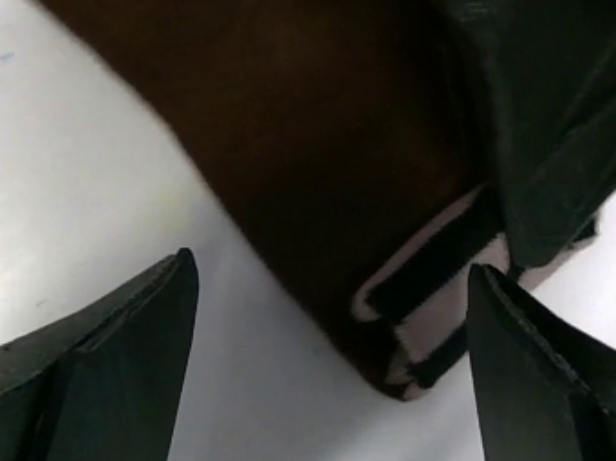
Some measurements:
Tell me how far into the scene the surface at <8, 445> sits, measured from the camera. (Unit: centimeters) 7.6 cm
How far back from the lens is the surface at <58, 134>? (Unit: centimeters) 16.7 cm
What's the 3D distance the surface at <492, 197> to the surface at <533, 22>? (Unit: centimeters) 5.6 cm
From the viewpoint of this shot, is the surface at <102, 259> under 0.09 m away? no
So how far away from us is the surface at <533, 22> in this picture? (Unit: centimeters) 12.3 cm
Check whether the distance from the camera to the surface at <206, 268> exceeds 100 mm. yes
